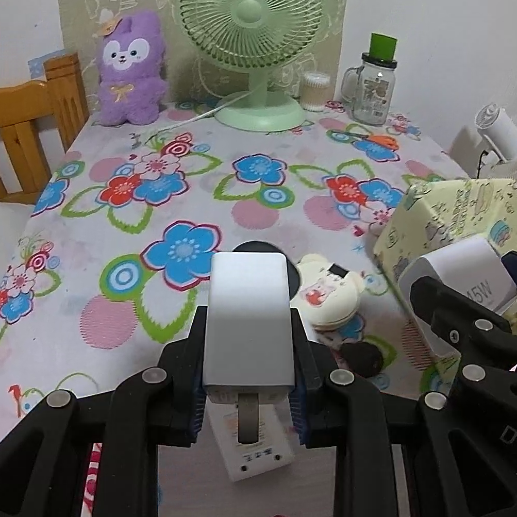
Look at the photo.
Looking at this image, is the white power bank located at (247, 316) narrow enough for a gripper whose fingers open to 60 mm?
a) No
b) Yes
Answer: b
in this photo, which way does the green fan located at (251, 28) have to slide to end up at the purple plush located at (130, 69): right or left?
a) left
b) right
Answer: a
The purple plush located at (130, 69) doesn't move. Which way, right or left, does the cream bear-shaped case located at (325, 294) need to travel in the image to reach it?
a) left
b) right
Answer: a
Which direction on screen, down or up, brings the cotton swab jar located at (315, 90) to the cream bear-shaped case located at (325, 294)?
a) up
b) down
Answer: b
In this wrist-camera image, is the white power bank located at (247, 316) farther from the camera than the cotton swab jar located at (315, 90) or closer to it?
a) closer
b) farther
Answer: a
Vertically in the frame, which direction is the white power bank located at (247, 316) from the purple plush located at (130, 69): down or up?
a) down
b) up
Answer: a
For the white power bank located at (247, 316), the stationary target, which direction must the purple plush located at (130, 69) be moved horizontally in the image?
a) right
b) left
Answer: a
